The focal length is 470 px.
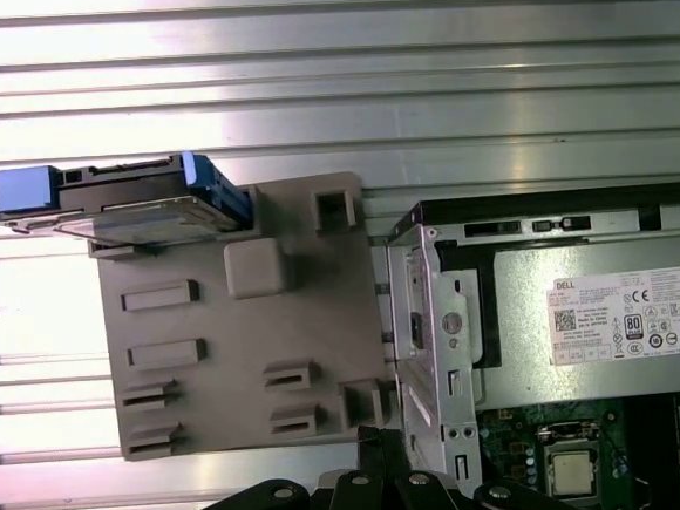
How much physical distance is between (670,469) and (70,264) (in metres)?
0.503

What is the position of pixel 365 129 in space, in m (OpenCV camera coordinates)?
(0.021, -0.104, 0.388)

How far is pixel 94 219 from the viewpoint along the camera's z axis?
24.6 cm

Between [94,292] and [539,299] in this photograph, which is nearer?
[539,299]

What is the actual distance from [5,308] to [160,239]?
160 millimetres

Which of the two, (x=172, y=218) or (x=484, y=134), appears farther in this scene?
(x=484, y=134)

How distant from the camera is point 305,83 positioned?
391 millimetres

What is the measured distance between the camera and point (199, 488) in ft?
1.219

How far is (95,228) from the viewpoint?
26.7 centimetres

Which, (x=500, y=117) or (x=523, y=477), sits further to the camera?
(x=500, y=117)

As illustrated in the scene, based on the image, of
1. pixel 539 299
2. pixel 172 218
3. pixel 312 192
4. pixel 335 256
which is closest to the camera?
pixel 539 299

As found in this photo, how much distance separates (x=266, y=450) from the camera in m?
0.373

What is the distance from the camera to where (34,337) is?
0.381 metres

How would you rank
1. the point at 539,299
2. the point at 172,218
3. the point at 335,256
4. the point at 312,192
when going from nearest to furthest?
the point at 539,299, the point at 172,218, the point at 312,192, the point at 335,256

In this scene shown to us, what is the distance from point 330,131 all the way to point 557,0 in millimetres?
227

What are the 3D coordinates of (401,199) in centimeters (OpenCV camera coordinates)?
(5.1, -4.6, 38.4)

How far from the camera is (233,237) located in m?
0.343

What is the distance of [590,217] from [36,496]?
0.449m

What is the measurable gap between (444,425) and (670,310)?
4.99 inches

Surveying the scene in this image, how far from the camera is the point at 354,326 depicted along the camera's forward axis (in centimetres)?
37.2

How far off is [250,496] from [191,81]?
36.7 centimetres

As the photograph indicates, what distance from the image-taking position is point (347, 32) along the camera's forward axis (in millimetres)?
392

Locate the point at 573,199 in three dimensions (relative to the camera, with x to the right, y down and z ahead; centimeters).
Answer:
(11.0, -2.6, 21.4)
